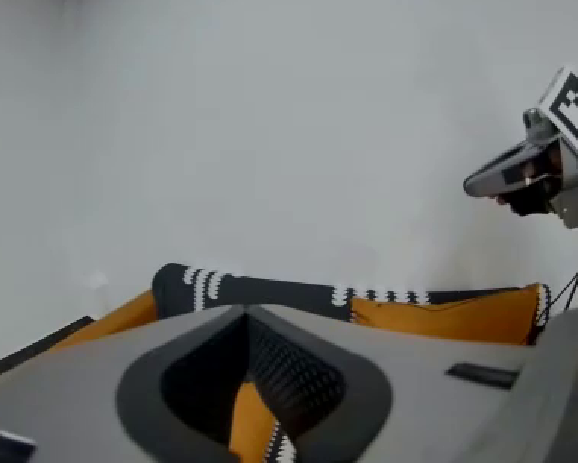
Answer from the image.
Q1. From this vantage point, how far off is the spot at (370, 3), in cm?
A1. 48.6

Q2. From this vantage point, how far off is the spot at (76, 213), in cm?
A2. 97.2

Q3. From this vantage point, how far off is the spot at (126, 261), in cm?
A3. 96.5

